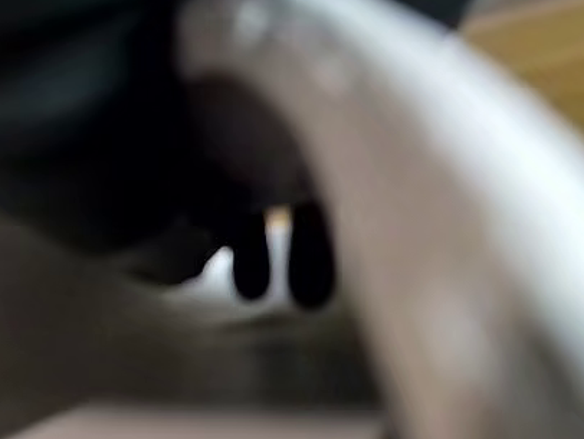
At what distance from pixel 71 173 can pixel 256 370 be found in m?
0.07

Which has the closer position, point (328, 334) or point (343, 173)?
point (343, 173)

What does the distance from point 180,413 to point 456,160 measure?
77 millimetres

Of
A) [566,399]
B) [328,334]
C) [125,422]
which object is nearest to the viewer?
[566,399]

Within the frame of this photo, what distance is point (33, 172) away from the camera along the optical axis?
0.215 ft

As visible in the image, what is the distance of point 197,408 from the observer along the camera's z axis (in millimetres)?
96

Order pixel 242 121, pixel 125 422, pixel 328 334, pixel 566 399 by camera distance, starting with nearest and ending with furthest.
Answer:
pixel 566 399
pixel 242 121
pixel 125 422
pixel 328 334

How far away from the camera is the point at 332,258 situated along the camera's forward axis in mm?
109

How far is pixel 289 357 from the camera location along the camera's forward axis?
0.11 m

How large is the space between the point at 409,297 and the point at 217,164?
0.04m

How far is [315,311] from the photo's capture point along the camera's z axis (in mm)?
116

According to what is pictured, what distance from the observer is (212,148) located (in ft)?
0.25

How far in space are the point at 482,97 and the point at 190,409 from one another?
80 millimetres

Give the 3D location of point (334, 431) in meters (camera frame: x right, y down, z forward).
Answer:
(0.008, 0.038, 0.082)

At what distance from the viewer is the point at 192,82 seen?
68mm

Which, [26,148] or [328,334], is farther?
[328,334]

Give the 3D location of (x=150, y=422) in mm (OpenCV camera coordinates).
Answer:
(-30, 42, 93)

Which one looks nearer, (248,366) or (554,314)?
(554,314)

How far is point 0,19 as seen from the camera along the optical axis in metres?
0.05

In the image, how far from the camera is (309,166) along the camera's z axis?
68 millimetres

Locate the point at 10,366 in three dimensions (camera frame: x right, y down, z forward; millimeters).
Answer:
(-65, 34, 102)

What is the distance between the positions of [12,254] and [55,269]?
0.01 m
